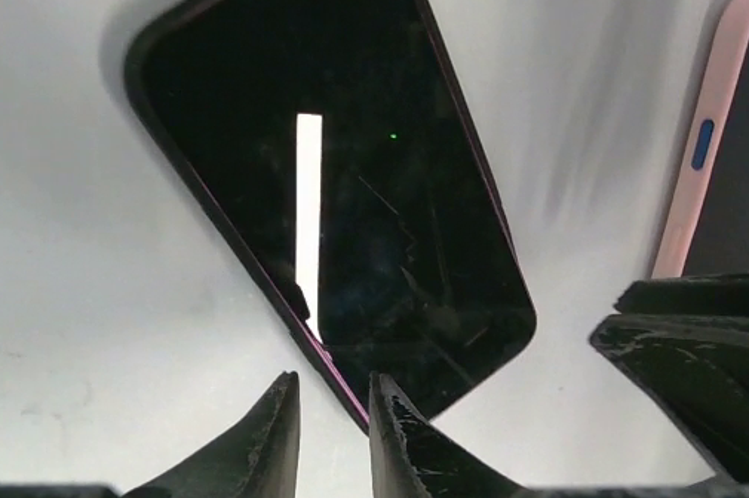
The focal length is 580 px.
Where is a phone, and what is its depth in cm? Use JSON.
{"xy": [297, 92], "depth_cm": 14.4}
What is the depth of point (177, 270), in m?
0.16
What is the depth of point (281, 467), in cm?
11.4
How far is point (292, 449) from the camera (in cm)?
14.2
